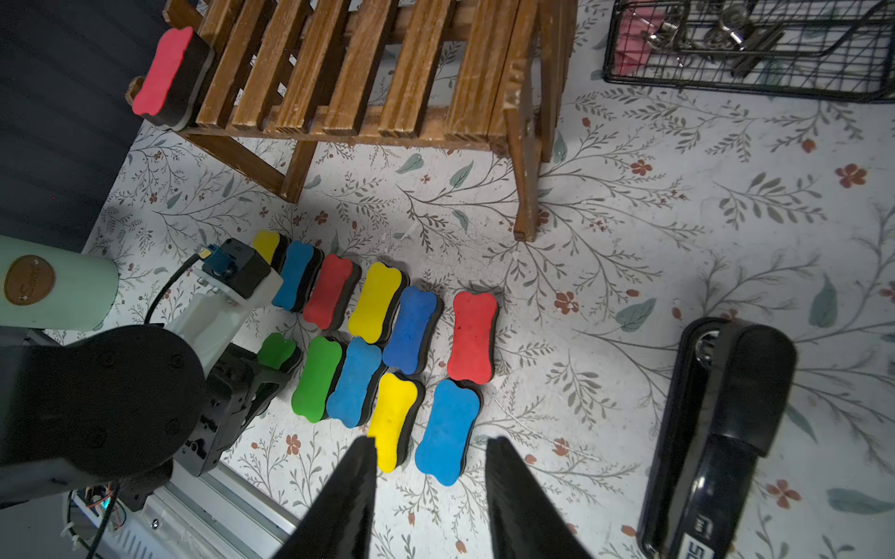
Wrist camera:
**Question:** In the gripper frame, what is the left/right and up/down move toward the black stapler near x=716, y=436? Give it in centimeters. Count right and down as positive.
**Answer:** [15.8, 6.7]

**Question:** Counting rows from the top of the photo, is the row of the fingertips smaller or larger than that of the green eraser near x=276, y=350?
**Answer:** larger

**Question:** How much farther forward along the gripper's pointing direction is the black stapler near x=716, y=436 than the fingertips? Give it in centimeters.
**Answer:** 5.8

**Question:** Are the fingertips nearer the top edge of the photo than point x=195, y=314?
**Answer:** no

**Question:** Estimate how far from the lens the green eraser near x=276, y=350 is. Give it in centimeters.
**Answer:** 32.8

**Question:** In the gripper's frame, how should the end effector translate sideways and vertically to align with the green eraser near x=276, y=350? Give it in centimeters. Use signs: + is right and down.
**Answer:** [-16.6, 12.5]

